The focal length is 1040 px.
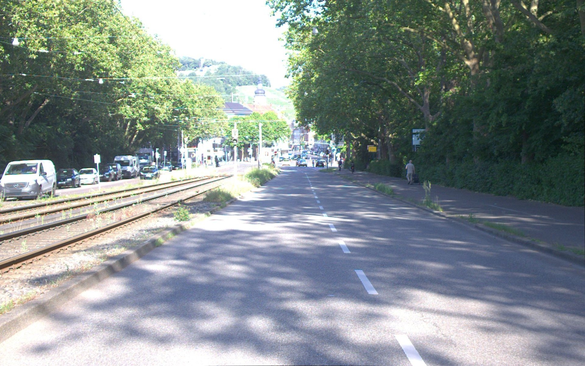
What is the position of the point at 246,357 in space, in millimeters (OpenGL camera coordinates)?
(-357, -1436, -8501)

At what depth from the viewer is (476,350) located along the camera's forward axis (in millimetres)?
8907

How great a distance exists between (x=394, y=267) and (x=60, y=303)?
6699 mm

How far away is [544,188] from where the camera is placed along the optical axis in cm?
3925

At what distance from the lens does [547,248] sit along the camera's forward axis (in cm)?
1919

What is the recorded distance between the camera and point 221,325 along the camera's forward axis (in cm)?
1018

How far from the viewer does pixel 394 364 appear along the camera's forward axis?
818 cm

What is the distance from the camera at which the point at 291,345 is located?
9114 mm

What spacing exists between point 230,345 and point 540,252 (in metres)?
11.7

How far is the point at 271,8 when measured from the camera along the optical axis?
52978mm

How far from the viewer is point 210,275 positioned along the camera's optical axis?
48.4 feet

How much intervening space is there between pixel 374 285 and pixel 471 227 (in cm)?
1415

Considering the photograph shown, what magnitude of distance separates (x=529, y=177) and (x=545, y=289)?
2776cm

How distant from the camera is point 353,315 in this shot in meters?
11.0

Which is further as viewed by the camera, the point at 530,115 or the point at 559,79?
the point at 530,115

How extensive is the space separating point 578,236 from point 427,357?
14242mm

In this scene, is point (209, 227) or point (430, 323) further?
point (209, 227)

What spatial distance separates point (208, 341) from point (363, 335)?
1.44 m

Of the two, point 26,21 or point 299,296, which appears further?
point 26,21

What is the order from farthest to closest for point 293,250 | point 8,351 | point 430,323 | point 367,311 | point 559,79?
point 559,79 → point 293,250 → point 367,311 → point 430,323 → point 8,351

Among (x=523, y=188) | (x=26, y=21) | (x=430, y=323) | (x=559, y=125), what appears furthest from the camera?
(x=26, y=21)

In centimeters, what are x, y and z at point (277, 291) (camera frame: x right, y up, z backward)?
(-16, -139, -1307)

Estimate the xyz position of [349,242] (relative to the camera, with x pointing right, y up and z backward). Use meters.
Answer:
(1.22, -1.29, -21.47)
